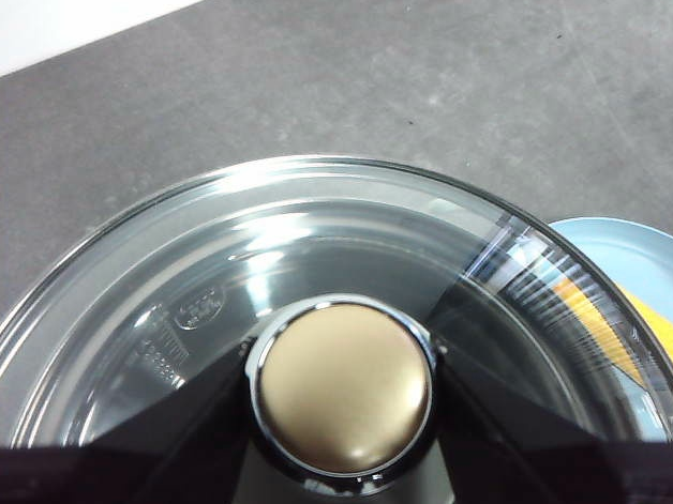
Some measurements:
Tell me how far into the scene pixel (657, 347) sits, measured from the camera. A rough figure will do.
Answer: 0.15 m
Tell me how far into the scene pixel (131, 468) sits, measured from the camera. A rough figure will do.
Answer: 0.07 m
Tell me how far into the scene pixel (574, 331) sits, measured from the camera. A rough figure will do.
Answer: 0.16 m
Tell me how far into the scene pixel (230, 135) sits, measured from the camera. A rough figure will do.
Answer: 0.45 m
